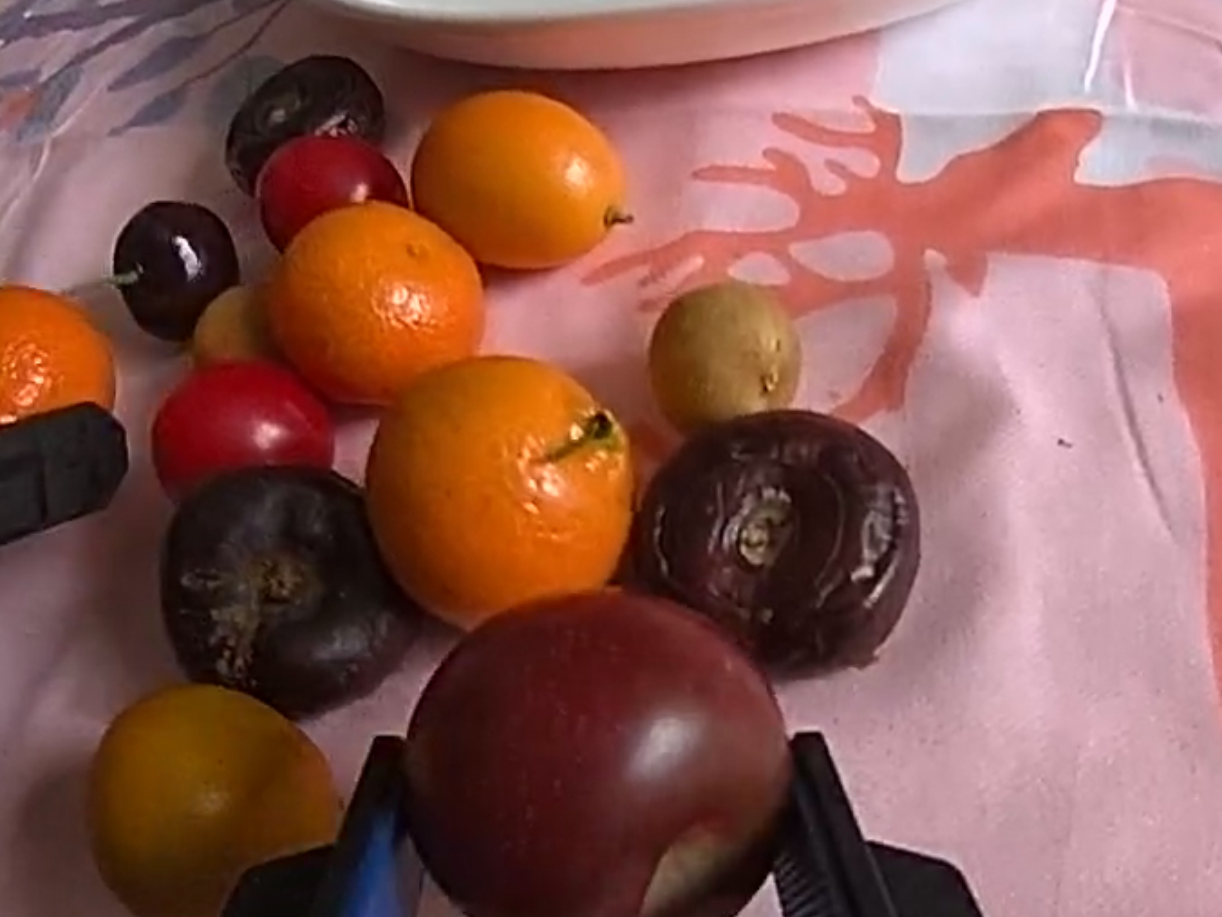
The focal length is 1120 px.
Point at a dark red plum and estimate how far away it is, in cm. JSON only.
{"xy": [597, 776], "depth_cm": 9.7}
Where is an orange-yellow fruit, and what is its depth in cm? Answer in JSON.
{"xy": [205, 796], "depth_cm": 13.2}
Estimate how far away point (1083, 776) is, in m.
0.138
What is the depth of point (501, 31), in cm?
21.1
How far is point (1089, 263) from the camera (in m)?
0.184
